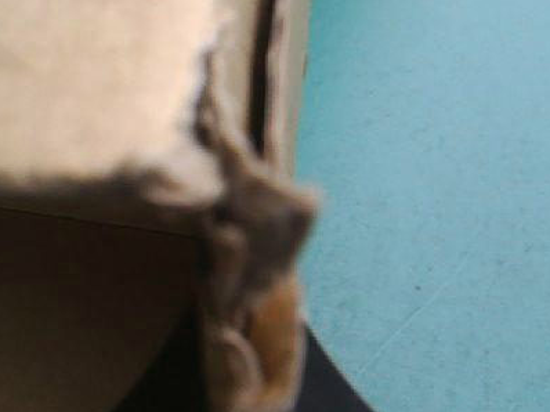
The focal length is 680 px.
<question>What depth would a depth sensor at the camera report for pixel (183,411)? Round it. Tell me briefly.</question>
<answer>Looks like 8 centimeters.</answer>
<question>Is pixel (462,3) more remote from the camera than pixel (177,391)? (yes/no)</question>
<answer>Yes</answer>
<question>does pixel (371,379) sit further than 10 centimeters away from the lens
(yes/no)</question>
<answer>Yes</answer>
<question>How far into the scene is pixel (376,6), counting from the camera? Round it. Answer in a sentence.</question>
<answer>It's roughly 34 centimeters from the lens.</answer>
